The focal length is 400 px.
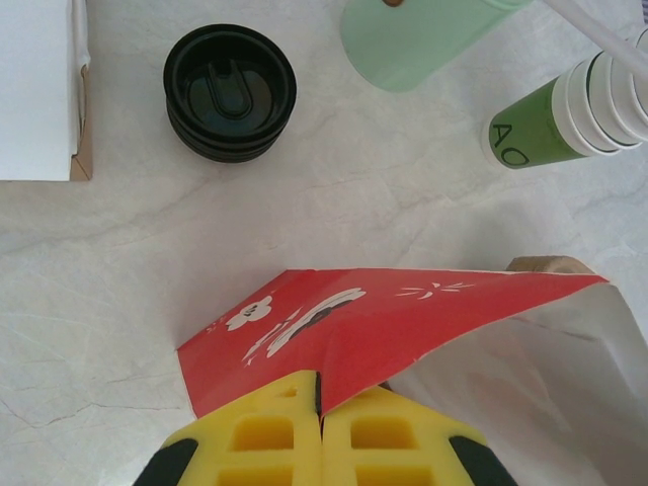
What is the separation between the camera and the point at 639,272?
52.7 cm

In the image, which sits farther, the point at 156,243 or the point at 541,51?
the point at 541,51

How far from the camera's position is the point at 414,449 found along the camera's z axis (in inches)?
2.42

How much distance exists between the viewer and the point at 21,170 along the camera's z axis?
216 mm

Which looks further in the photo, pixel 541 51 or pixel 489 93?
pixel 541 51

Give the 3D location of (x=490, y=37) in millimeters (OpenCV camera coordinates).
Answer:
(198, -237, 453)

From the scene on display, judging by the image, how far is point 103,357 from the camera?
0.28m

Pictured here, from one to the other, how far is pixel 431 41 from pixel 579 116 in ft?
0.45

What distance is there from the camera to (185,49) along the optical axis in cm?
26.8

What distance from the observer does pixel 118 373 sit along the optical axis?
284 mm

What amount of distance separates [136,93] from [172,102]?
0.06 metres

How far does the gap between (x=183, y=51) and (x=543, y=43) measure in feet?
1.46

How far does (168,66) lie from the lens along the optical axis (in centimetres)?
26.4

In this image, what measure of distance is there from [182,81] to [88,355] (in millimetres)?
204

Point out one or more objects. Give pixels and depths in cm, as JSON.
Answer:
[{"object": "white box", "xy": [35, 91], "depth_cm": 22.2}, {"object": "pale green pot", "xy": [405, 41], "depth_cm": 32.2}]

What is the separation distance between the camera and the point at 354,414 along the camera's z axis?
0.230 feet

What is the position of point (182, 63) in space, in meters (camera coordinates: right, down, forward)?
(-0.093, -0.124, 0.270)
